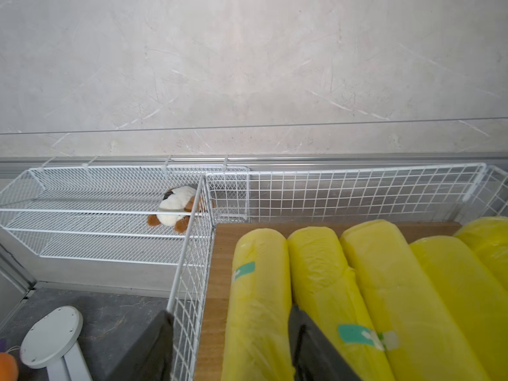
What forward distance along the gripper's pointing direction separates the fingertips from the yellow roll at (x=432, y=360) in millimetres? Tell me briefly. 8 millimeters along the approach axis.
The gripper should point straight at the yellow roll at (x=432, y=360). How far must it move in each in-plane direction in millimetres? Answer in a sentence. The move is 110 millimeters right and 43 millimeters down.
How far forward must the end effector still travel before its fingertips draw even with the teal sticker at (x=247, y=268) in millimetres? Tell me briefly. Roughly 68 millimeters.
With a tolerance of 25 millimeters, is the gripper pointed at the teal sticker at (x=247, y=268)? No.
